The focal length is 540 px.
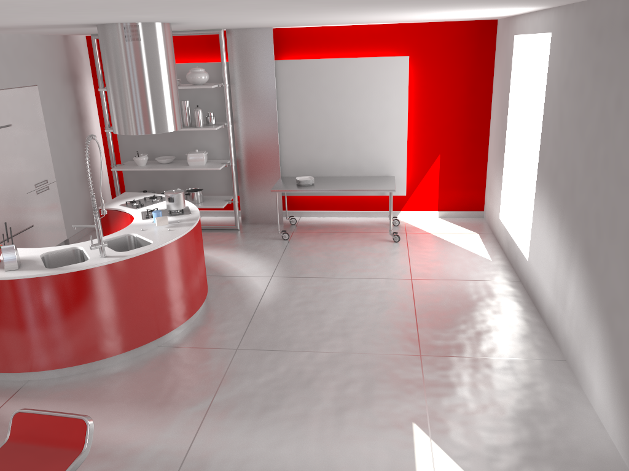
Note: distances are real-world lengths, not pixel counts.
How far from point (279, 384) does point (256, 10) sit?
2.66 m

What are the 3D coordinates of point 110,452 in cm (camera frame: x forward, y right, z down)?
(340, -128, 136)

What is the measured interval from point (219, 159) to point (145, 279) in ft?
11.5

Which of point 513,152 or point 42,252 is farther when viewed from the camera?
point 513,152

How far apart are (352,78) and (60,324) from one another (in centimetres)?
462

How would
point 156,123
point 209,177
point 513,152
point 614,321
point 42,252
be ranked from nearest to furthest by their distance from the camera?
point 614,321, point 42,252, point 156,123, point 513,152, point 209,177

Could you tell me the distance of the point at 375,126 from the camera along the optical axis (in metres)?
7.14

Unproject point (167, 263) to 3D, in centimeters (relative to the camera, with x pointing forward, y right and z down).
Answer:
(450, -122, 23)

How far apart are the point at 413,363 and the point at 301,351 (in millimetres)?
902

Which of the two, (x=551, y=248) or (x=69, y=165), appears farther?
(x=69, y=165)

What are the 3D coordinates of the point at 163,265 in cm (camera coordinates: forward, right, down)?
(447, -124, 25)

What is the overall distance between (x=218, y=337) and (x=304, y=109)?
142 inches

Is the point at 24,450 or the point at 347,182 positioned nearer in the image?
the point at 24,450

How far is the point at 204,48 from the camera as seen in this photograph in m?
7.36

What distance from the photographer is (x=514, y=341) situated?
14.8ft

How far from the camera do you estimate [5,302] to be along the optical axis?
3.93 meters

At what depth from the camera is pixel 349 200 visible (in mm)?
7827

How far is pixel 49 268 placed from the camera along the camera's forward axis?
399cm

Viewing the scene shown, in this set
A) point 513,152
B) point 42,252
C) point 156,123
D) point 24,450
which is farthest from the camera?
point 513,152

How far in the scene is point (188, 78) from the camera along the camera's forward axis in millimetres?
6825

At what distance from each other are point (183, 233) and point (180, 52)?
377 cm

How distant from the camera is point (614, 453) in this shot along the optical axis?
325 centimetres

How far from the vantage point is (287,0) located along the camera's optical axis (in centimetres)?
301
